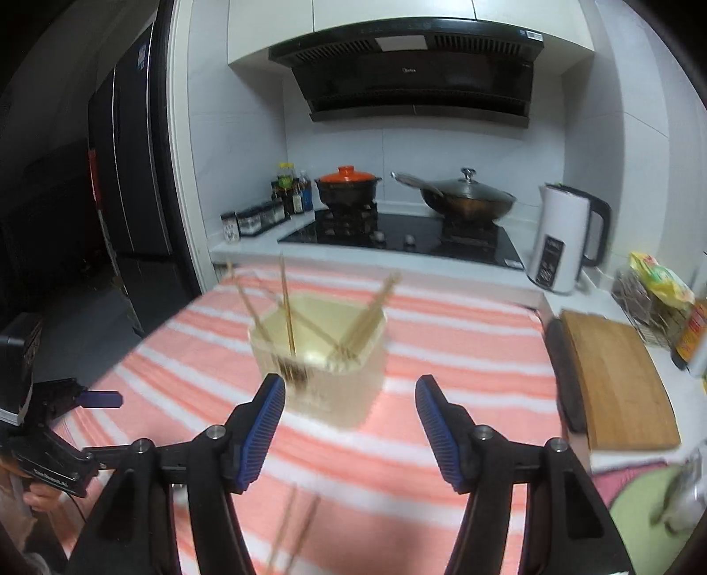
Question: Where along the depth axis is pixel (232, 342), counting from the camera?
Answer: 51.0 cm

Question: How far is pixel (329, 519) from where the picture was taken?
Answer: 23.4 cm

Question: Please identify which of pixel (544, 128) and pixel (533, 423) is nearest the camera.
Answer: Pixel (533, 423)

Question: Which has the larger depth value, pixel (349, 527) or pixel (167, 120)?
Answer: Pixel (167, 120)

